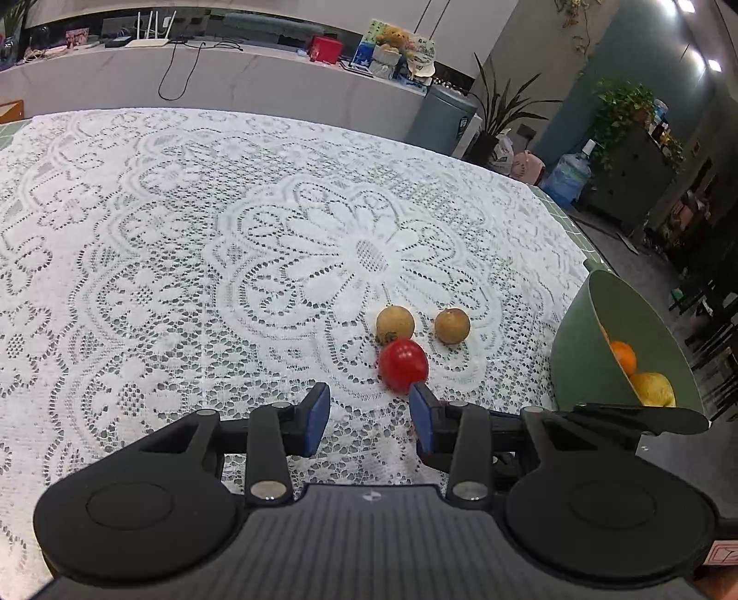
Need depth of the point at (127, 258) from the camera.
19.2 centimetres from the camera.
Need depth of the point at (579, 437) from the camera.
7.4 centimetres from the camera.
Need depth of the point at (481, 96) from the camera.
174.8 centimetres from the camera.
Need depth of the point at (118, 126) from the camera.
29.2 centimetres from the camera.
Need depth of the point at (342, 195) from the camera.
33.0 centimetres from the camera.
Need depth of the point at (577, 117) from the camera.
196.7 centimetres from the camera.
